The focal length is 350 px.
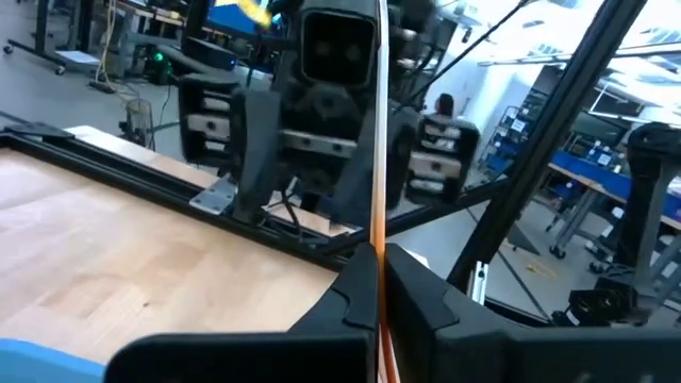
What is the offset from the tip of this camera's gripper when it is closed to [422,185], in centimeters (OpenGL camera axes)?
(4.2, 2.5, -11.7)

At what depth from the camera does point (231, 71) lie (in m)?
1.08

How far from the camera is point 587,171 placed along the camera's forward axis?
12.872ft

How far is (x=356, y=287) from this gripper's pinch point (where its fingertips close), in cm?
3.5

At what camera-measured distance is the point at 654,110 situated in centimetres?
437.2

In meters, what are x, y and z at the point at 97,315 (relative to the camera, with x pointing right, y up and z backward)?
(-0.232, -0.113, -0.322)

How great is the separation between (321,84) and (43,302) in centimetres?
32.6

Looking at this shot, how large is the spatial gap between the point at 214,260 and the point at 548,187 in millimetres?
5493

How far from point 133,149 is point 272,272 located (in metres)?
0.39

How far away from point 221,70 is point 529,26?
483.3 centimetres

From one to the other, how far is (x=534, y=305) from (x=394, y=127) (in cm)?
307.9

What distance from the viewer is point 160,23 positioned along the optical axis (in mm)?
4098

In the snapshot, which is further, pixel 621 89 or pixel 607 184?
pixel 621 89

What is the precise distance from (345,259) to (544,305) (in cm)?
283.1

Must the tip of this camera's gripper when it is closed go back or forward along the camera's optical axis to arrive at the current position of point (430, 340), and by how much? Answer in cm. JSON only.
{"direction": "back", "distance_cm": 4.9}

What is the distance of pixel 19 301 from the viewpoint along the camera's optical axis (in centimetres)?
30.6

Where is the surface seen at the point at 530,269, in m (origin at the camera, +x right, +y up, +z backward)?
(1.859, -0.739, -3.405)

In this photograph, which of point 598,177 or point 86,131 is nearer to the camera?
point 86,131

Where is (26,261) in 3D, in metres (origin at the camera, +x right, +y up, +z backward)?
(-0.321, -0.067, -0.346)

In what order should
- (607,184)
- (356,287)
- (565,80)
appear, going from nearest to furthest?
(356,287) → (565,80) → (607,184)

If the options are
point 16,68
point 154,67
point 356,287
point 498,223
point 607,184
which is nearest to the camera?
point 356,287

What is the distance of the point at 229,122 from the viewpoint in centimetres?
21.4

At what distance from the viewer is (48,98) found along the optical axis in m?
2.83

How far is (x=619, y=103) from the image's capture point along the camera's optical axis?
4.57 m

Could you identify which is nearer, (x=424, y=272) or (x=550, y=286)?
(x=424, y=272)

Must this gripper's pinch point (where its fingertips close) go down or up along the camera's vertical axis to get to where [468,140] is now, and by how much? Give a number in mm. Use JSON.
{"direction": "up", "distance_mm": 52}

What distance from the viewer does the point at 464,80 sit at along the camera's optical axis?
4963 mm
